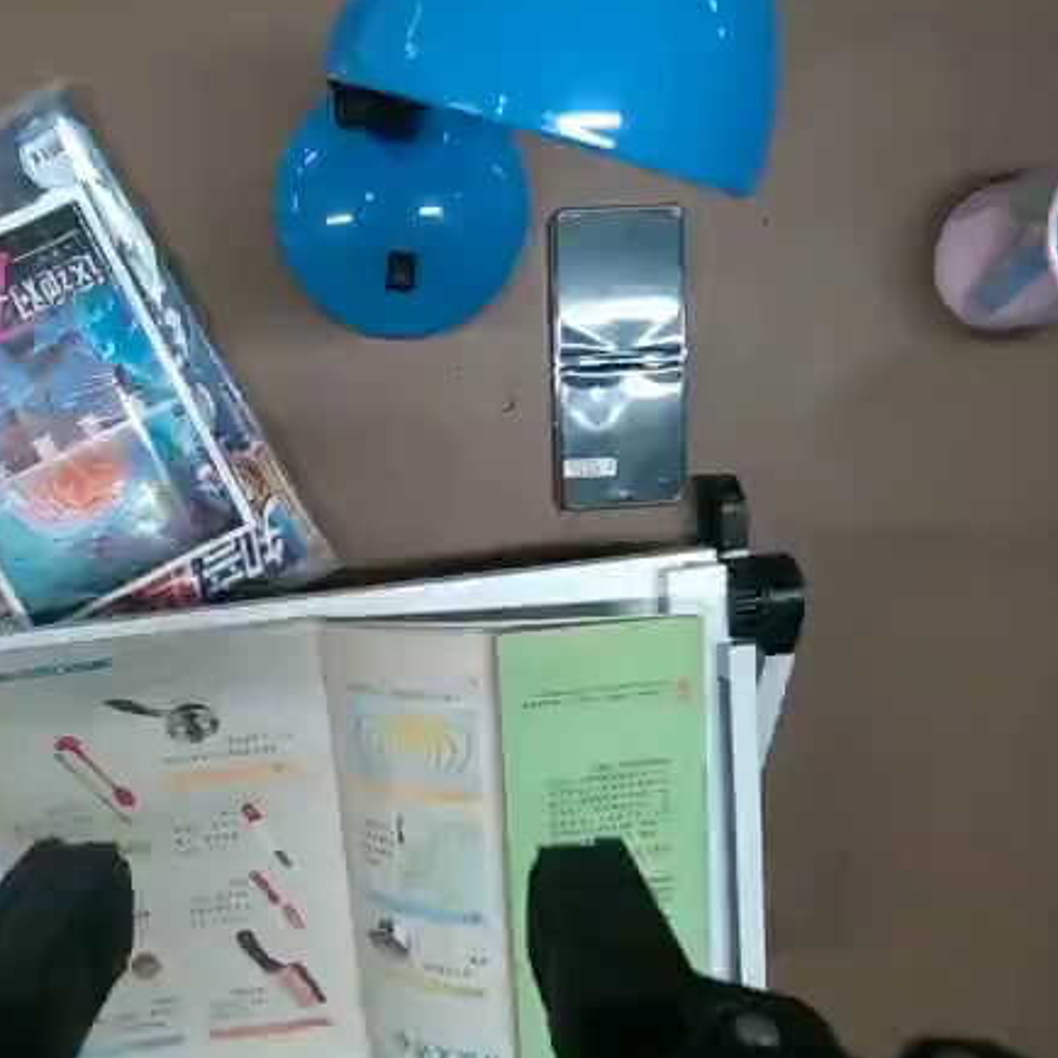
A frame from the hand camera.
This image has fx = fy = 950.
(1) Moving sideways at a steady speed, the book would exit the picture slowest by heading which way, right or left?
Solution: Right
(2) If the black phone stays put and the book is nudged so they separate, which way is the book nudged, left or right, as the camera sees it?
Solution: Left
